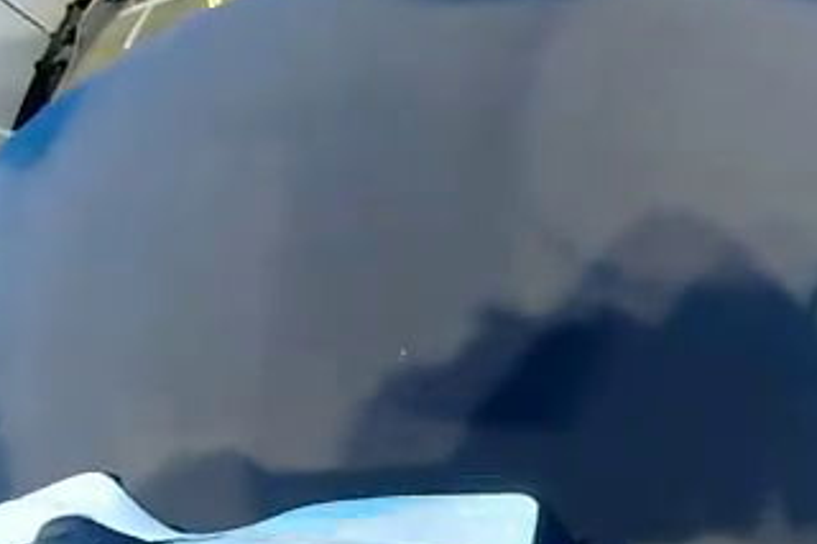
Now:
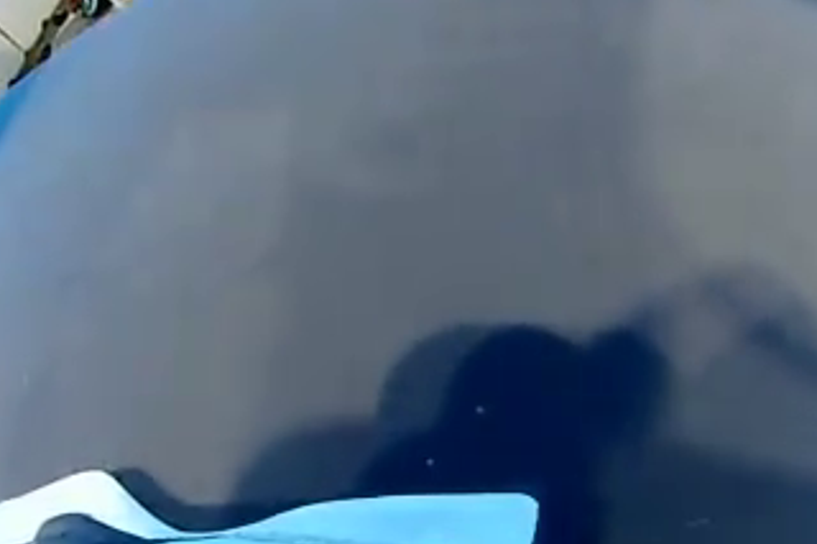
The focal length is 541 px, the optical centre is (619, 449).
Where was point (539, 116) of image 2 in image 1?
[457, 145]
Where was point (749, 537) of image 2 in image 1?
[588, 447]
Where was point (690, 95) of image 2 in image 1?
[570, 119]
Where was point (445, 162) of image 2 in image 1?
[391, 182]
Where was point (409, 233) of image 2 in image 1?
[365, 234]
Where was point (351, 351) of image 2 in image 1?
[325, 314]
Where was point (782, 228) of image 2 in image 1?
[630, 218]
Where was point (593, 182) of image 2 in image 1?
[489, 193]
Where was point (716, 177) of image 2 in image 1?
[581, 183]
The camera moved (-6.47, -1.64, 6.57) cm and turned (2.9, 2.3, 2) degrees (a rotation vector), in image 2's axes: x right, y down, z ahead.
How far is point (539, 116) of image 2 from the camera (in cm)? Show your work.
Match in image 1: (457, 145)
Lens distortion: too large to triangulate
Depth by eye ≈ 16.2 cm
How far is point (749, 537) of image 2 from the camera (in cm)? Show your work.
Match in image 1: (588, 447)
Lens distortion: small
Corrected for the turn = (588, 447) rotated by (-2.9, -2.3, -2) degrees = (567, 476)
Shift in x = 567 - 749 = -182 px
Pixels from centre = 567 - 619 = -52 px
Depth = (focal length · move right - pixels from centre · move ahead) / shift = (541 · (-6.47) - (-52) · 6.57) / (-182) = (-3500.27 - (-341.64)) / (-182) = -3158.63 / (-182) = 17.4 cm
